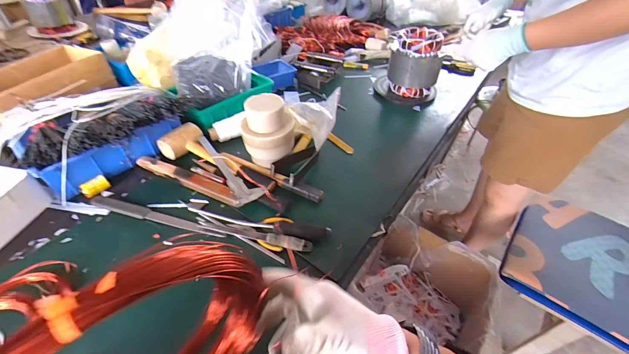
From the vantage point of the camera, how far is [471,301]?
88.7 centimetres

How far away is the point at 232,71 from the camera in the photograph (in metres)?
0.75

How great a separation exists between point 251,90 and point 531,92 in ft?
2.58

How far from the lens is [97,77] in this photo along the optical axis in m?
0.80

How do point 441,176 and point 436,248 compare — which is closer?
point 436,248

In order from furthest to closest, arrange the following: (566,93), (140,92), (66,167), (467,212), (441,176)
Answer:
(441,176) → (467,212) → (566,93) → (140,92) → (66,167)

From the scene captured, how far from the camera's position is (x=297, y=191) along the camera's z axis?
601 millimetres

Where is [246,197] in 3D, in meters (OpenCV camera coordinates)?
(-0.132, 0.039, 0.566)

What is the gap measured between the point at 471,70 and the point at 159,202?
3.633 ft

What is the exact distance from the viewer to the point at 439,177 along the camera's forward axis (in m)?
1.86

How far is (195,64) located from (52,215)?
0.46 m

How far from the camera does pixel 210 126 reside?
2.397 ft

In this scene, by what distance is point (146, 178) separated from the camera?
2.127ft

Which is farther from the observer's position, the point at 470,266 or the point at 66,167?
the point at 470,266

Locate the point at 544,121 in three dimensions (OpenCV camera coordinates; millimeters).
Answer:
(695, -169, 881)

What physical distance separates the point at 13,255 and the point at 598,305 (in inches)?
54.38

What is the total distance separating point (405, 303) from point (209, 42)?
986mm

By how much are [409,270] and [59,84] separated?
3.738 feet

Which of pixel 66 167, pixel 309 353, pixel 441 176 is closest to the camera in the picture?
pixel 309 353

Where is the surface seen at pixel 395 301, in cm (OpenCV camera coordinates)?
(26.7, 41.2, 96.4)

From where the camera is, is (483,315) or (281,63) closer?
(483,315)

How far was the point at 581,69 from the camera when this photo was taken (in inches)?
27.44

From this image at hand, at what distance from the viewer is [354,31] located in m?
1.31
